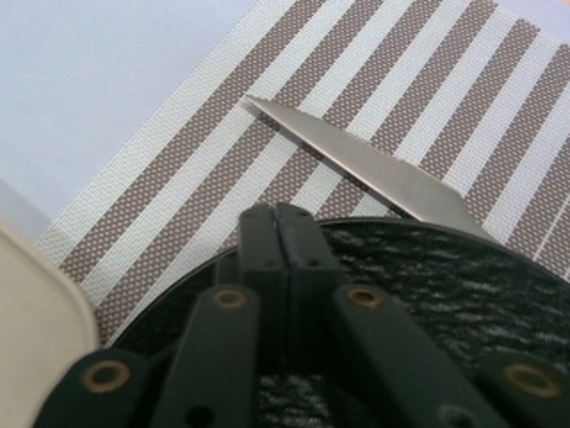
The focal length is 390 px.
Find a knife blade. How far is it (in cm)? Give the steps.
Location: (358, 161)
Endpoints: (249, 95), (495, 239)
Span in pixels = √((495 - 249)² + (239 - 95)²) = 285 px
Real span ≈ 11.7 cm
Depth = focal length × real span / span in pixels = 390 × 11.7 / 285 = 16.0 cm
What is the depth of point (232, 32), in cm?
18.1
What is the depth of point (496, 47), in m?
0.181
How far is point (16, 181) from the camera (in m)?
0.160
